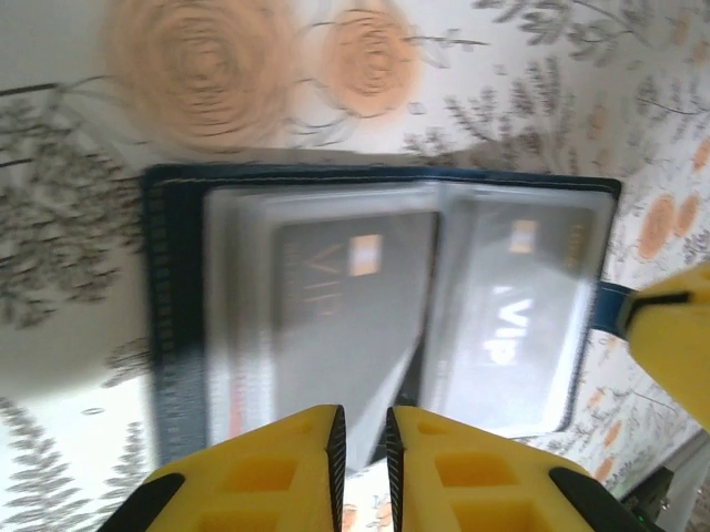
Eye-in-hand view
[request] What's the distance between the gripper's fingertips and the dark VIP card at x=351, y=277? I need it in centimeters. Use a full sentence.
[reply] The distance separating the dark VIP card at x=351, y=277 from the fingertips is 3.9 centimeters.
